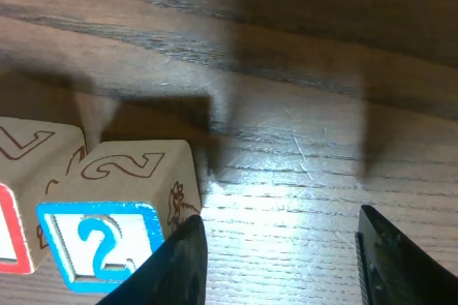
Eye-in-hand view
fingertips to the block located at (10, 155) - 2.6 inches to the left, 1.1 inches up, 0.0 inches forward.
